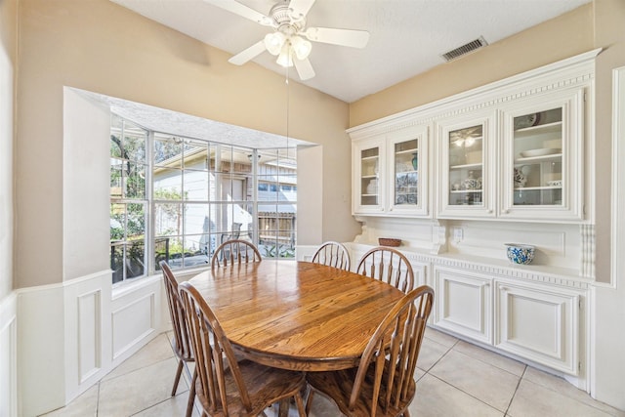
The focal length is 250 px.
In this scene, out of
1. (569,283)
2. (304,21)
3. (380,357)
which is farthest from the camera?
(569,283)

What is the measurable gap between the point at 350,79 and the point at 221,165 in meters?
1.90

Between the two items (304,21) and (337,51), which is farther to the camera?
(337,51)

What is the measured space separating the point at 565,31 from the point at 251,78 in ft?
9.03

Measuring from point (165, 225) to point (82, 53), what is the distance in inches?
65.0

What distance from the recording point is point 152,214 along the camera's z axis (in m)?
2.70

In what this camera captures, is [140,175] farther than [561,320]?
Yes

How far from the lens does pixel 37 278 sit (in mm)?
1643

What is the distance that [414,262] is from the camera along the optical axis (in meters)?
2.83

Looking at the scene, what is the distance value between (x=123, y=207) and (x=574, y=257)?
403cm

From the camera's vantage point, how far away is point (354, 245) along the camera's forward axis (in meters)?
3.46

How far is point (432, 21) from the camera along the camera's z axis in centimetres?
208

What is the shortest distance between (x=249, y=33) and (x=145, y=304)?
2707 millimetres

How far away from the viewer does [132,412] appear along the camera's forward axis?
5.48 ft

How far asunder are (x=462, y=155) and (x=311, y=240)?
6.55ft

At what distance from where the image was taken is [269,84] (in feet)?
9.30

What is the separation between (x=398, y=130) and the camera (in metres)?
3.07

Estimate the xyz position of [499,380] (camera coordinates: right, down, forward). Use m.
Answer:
(1.47, 1.35, 1.99)

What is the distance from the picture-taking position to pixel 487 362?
221 cm

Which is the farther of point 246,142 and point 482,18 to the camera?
point 246,142

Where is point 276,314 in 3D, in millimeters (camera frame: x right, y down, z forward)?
(-192, 572, 1360)

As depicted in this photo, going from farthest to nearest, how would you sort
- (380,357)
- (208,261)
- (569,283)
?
(208,261) → (569,283) → (380,357)

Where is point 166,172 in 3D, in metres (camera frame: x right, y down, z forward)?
(-1.64, -0.41, 2.84)
